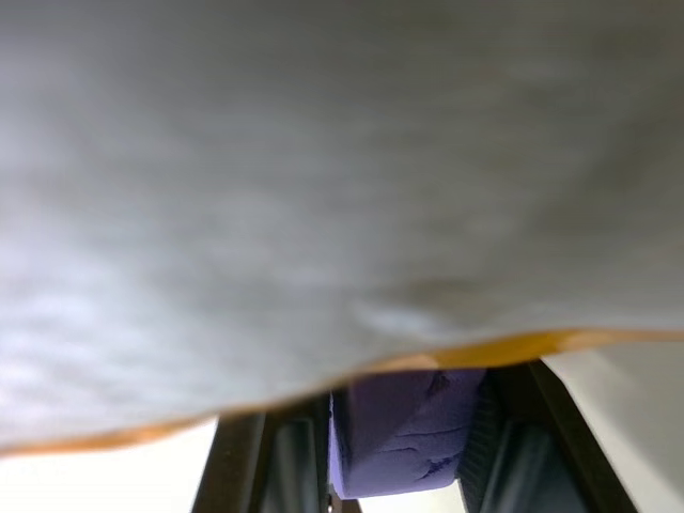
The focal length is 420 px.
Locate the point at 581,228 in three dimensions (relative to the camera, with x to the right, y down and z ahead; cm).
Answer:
(4.6, -0.6, 8.0)

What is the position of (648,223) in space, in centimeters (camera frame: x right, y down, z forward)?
(5.8, -0.7, 7.9)

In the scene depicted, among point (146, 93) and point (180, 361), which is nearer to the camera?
point (146, 93)

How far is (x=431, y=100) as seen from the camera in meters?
0.071

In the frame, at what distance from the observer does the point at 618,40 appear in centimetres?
6.6

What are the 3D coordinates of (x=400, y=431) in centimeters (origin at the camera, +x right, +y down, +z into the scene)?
(1.0, 3.0, 7.2)

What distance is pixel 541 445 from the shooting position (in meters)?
0.060

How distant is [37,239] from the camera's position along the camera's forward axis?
85 millimetres

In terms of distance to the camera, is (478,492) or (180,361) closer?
(478,492)

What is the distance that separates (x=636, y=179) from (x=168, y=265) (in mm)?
91

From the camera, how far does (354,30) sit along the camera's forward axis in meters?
0.066

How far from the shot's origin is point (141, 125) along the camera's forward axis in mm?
74

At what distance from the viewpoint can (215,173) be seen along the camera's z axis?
77 mm

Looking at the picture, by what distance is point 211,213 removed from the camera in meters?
0.081

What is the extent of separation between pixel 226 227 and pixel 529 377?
0.060 m

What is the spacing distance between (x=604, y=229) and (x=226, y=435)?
0.076 metres

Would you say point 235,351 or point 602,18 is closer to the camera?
point 602,18

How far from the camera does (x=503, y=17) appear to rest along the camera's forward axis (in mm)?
65

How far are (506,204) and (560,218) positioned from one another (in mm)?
11

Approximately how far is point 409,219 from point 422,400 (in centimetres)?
3.2
